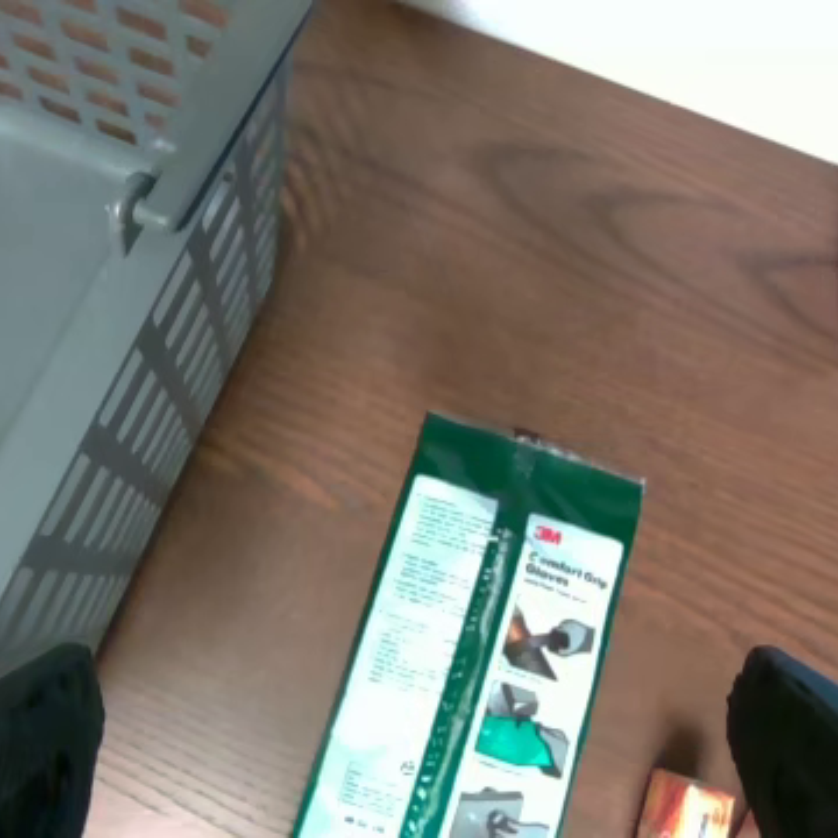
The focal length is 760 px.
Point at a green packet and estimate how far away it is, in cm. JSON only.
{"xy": [455, 741], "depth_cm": 40.3}
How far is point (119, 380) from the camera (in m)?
0.20
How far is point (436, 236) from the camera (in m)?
0.49
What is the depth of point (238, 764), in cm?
40.2
